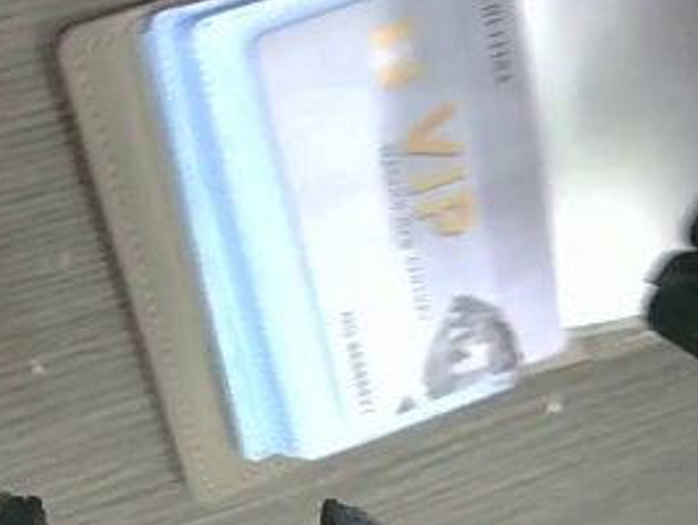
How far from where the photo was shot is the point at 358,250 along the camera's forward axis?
0.715 ft

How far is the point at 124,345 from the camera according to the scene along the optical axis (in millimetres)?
211

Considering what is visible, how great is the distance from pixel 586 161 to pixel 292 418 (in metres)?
0.085

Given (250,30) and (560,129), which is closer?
(250,30)

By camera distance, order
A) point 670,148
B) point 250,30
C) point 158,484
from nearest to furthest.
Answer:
1. point 250,30
2. point 158,484
3. point 670,148

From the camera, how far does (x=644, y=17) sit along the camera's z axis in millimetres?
240

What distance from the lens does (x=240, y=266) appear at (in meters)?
0.210

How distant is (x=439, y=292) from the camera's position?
227 millimetres

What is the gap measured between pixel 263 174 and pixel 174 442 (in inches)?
2.42

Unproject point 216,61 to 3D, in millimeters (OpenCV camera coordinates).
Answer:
(-25, -37, 199)

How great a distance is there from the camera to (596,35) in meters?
0.234

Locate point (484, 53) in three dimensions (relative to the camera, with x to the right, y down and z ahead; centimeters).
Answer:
(2.6, -4.1, 21.8)

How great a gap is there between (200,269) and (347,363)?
0.038 metres

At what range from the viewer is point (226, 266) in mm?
209

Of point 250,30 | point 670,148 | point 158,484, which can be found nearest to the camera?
point 250,30

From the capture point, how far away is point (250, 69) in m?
0.202

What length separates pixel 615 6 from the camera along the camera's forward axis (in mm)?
235

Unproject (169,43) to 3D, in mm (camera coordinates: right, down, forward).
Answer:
(-34, -40, 196)

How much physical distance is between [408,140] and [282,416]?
0.063 m

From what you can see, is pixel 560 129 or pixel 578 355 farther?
pixel 578 355

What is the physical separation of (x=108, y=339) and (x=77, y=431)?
0.021 m

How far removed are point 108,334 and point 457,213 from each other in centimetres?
7.7

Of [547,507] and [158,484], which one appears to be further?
[547,507]
